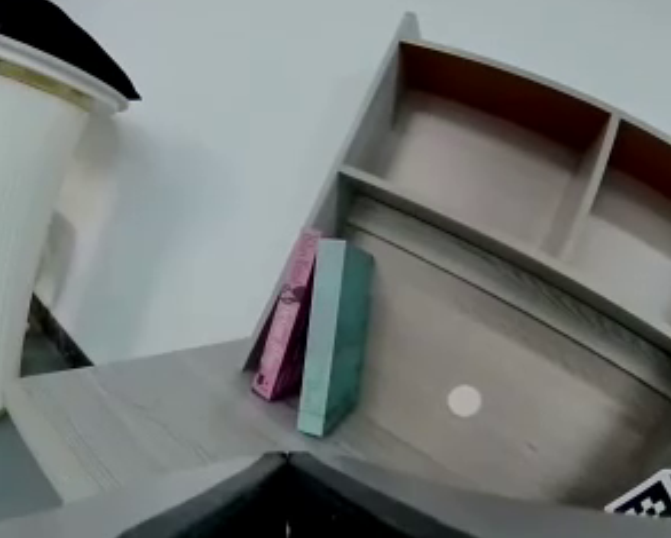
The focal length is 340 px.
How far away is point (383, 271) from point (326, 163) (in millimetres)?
224

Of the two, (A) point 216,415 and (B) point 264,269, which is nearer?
(A) point 216,415

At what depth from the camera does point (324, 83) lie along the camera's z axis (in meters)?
0.640

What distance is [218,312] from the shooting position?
67.8 cm

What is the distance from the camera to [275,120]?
667 millimetres

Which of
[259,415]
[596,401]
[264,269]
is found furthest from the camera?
[264,269]

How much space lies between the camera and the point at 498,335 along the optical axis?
0.516 meters

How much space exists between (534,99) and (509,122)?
0.311 feet

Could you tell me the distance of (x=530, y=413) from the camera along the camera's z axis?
49.1 cm

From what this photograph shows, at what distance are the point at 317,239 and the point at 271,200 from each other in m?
0.253

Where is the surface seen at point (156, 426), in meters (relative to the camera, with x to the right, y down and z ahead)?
(-0.177, 0.160, 0.298)

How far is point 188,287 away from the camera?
707 millimetres

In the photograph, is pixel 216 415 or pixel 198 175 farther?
pixel 198 175

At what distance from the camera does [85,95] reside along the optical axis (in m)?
0.466

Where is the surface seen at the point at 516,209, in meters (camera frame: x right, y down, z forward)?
(0.284, -0.094, 0.524)

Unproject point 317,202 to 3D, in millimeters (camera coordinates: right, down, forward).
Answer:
(-24, -93, 477)

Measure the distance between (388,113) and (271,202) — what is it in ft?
0.884

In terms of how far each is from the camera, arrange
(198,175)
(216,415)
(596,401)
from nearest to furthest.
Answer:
(216,415) < (596,401) < (198,175)

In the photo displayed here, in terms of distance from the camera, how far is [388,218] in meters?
0.571

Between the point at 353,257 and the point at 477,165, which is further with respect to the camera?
the point at 477,165

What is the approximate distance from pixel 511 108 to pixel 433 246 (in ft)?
0.805

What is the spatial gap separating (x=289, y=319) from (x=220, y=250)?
12.42 inches

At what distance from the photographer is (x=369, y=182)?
460mm
